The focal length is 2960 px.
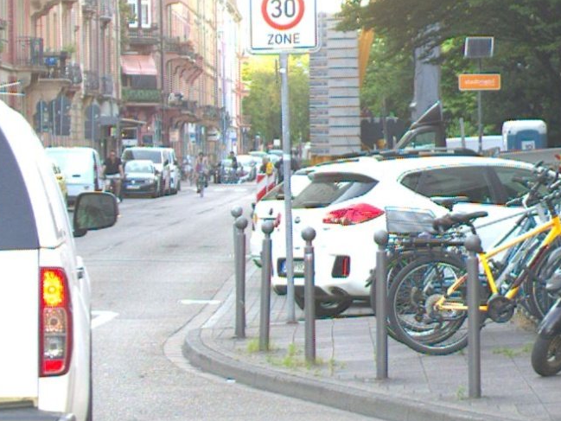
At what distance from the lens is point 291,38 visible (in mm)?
25175

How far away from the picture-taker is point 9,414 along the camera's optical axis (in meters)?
10.1

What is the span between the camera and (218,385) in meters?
20.0

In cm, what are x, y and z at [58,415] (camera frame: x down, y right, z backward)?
(69, -76, -1014)

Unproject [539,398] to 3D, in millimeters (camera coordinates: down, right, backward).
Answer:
(1089, 1513, -17276)

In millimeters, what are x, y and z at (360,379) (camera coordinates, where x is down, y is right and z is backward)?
(1075, 504, -18872)

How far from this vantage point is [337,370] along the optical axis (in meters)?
19.6

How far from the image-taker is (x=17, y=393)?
10.1 meters

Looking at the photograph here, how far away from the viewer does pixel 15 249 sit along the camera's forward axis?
10109 mm

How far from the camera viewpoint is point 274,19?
24830 mm

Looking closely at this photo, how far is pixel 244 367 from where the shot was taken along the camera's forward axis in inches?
828

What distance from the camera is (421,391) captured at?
18046mm
